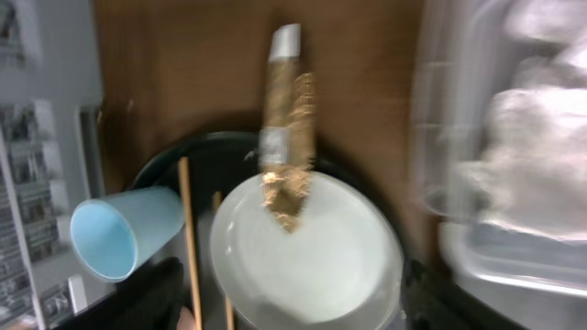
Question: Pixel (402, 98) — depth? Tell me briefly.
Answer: Maybe 24.4 cm.

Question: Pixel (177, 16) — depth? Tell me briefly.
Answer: Maybe 29.4 cm.

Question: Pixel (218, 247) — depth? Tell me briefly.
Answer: Maybe 31.2 cm.

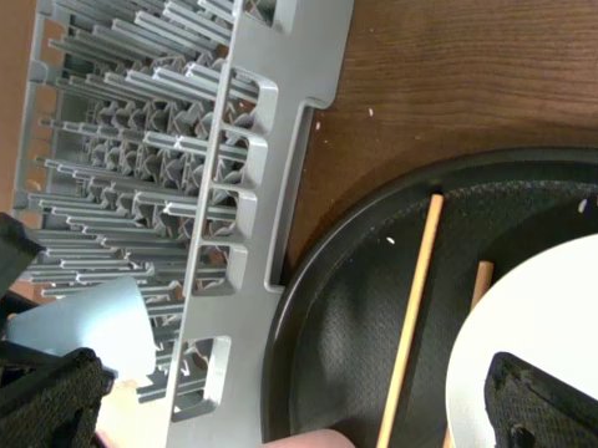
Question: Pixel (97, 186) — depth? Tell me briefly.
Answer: Maybe 55.6 cm.

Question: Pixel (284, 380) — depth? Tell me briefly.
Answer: Maybe 33.3 cm.

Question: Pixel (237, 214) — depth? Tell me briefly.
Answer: Maybe 29.6 cm.

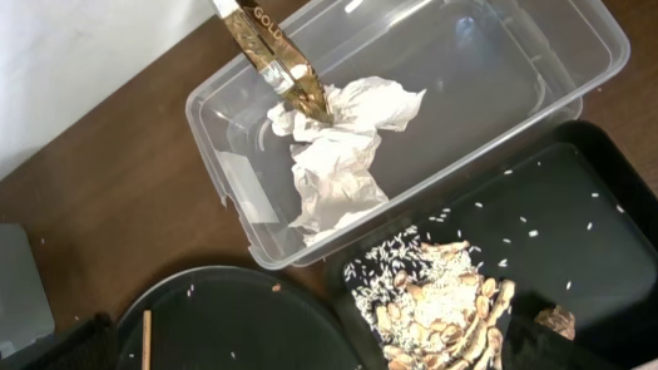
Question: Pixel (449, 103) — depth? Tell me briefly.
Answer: Maybe 40.9 cm.

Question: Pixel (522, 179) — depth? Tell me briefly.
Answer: Maybe 38.5 cm.

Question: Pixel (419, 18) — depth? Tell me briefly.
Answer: Maybe 42.7 cm.

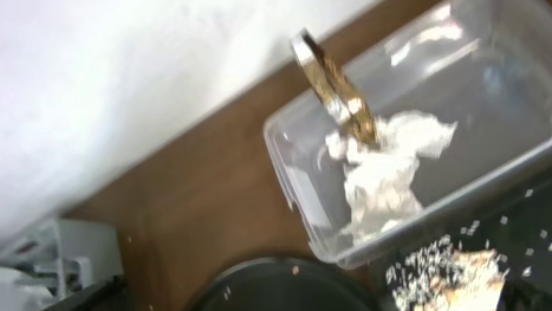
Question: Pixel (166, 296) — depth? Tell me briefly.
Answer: Maybe 59.2 cm.

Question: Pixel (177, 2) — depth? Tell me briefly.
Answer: Maybe 46.3 cm.

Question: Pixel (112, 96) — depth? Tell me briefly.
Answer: Maybe 55.7 cm.

